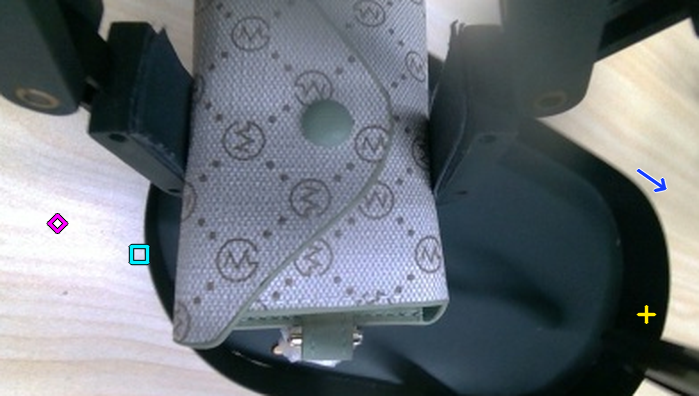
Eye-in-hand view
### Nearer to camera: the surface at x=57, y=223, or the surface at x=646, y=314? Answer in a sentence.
That's the surface at x=57, y=223.

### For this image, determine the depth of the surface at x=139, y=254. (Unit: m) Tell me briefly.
Roughly 0.153 m.

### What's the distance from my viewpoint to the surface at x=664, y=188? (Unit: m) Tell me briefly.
0.277 m.

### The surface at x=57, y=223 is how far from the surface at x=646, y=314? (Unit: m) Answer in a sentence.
I get 0.320 m.

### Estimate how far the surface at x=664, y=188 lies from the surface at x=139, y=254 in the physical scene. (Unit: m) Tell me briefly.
Around 0.337 m.

